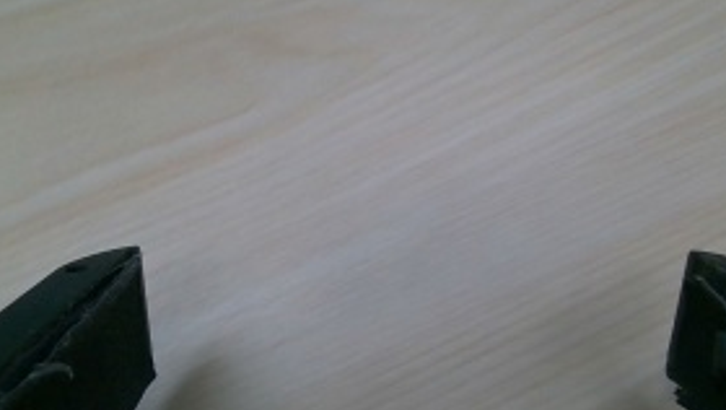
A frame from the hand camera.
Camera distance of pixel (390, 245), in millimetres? 122 millimetres
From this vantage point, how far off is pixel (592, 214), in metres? 0.124 metres
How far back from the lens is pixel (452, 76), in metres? 0.144 metres
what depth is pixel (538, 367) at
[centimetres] 10.8 centimetres
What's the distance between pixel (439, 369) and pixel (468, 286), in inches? 0.7 inches
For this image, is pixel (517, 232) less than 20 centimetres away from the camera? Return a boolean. true
